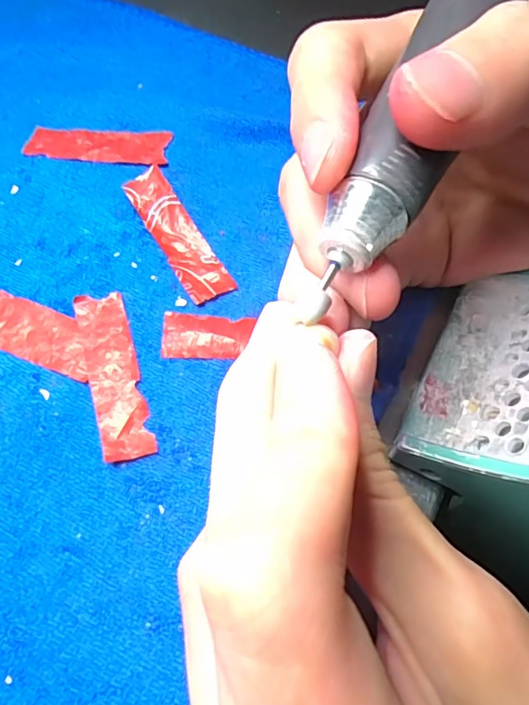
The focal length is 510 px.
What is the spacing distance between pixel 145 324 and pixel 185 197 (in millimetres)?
58

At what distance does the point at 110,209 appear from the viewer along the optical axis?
7.71 inches

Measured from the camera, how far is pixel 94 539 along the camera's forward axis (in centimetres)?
14.4

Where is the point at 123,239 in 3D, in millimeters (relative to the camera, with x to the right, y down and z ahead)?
(-52, -42, 190)

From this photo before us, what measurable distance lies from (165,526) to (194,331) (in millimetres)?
62

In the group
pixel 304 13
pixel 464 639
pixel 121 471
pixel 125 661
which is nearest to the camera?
pixel 464 639

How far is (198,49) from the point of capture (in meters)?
0.241

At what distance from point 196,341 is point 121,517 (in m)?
0.059

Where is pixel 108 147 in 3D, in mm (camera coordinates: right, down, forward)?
(-64, -83, 208)

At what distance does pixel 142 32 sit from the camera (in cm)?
24.5

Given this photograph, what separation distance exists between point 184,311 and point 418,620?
118mm

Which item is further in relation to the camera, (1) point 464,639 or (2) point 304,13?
(2) point 304,13

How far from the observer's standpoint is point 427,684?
8.6 centimetres

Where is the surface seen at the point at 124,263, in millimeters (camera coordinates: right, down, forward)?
(-51, -32, 185)

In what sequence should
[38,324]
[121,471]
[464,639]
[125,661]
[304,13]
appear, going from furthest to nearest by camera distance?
[304,13] → [38,324] → [121,471] → [125,661] → [464,639]

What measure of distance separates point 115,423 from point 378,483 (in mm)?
88

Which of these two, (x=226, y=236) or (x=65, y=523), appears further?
(x=226, y=236)

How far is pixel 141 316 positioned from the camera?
175mm

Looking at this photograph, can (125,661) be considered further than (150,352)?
No

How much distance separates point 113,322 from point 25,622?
90 mm

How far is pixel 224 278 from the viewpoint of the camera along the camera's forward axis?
0.181 m

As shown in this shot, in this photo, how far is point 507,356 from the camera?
160 millimetres

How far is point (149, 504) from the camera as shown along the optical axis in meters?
0.148
